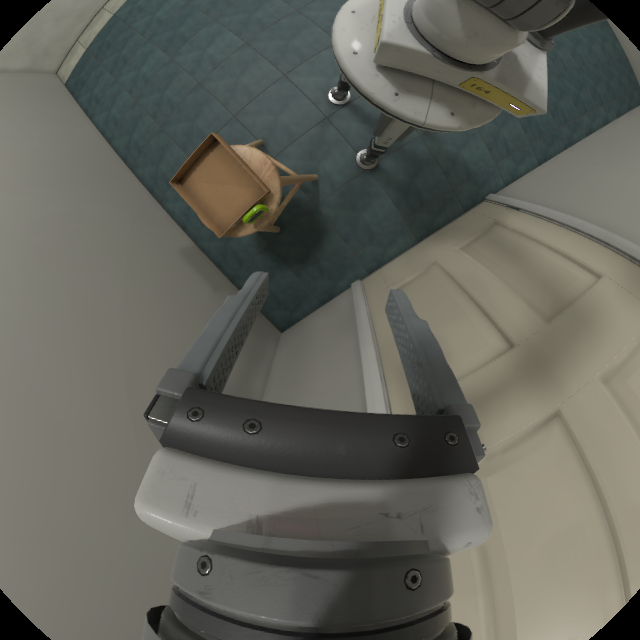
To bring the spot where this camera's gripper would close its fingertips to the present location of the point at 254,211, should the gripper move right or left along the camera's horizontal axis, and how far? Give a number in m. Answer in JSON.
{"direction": "left", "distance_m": 0.180}

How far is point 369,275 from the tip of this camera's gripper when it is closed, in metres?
1.124

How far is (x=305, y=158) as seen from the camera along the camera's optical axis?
956mm

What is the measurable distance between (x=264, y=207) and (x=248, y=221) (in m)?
0.059

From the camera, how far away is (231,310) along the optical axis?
116 mm

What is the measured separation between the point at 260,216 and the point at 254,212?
55 millimetres

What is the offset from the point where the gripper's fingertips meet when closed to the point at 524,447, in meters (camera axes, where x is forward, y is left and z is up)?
(0.134, -0.357, -0.245)

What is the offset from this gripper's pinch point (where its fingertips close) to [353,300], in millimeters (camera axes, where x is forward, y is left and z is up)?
(988, -149, 71)

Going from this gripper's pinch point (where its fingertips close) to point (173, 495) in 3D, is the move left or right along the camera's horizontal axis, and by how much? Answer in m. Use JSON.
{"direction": "left", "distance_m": 0.035}

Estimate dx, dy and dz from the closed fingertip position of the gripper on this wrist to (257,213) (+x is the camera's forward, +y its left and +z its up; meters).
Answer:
(0.464, 0.176, 0.271)

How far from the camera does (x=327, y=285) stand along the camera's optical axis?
1.286 meters

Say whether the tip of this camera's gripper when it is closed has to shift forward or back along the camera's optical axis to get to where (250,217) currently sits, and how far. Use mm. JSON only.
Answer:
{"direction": "forward", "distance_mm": 458}

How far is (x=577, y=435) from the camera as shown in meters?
0.229

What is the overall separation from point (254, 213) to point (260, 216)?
2.03 inches

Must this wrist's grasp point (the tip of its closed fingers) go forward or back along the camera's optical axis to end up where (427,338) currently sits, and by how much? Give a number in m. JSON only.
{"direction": "back", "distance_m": 0.052}

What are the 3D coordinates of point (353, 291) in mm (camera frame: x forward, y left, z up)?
(1191, -160, 136)

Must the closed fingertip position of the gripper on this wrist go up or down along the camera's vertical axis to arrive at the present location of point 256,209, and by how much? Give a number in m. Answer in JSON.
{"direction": "up", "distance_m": 0.274}

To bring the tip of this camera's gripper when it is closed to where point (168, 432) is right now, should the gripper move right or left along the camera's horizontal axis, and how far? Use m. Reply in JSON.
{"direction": "left", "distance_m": 0.042}

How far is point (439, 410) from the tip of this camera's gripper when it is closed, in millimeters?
108

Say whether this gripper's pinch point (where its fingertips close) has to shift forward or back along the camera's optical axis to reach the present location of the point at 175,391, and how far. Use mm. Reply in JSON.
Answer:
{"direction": "back", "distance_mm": 99}
